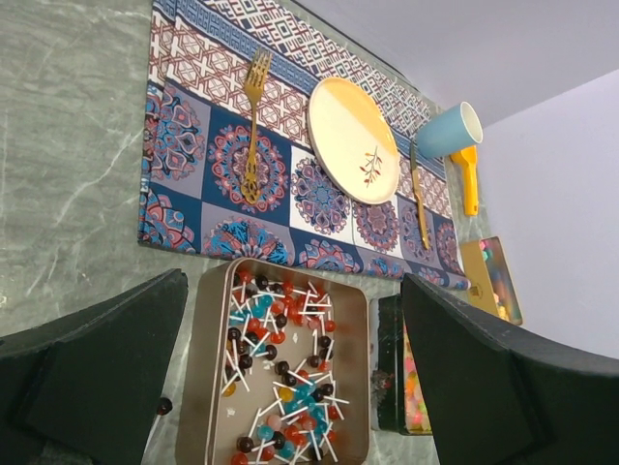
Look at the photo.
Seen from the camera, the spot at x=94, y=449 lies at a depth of 8.8 cm.
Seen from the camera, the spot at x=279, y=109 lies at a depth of 50.0 cm.
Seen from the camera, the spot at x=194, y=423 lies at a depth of 30.2 cm.
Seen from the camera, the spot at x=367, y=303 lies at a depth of 43.6 cm.
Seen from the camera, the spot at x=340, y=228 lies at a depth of 52.8 cm.
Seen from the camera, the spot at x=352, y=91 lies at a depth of 61.4 cm.
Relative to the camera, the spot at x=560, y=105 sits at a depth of 86.1 cm.
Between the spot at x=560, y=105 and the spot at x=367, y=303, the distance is 76.5 cm.
